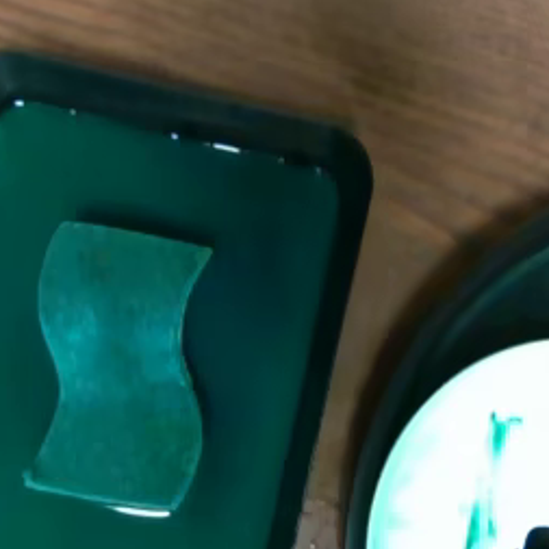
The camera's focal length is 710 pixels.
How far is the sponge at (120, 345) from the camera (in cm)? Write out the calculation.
Physical size ~ 11.5 cm
Edge pixels: (109, 509), (129, 232)
Apparent size = sqrt((129 - 109)**2 + (509 - 232)**2) = 278 px
Depth = focal length * physical size / apparent size = 710 * 11.5 / 278 = 29.4 cm
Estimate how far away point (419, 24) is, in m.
0.351
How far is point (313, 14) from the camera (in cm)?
35.0
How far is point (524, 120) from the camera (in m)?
0.346
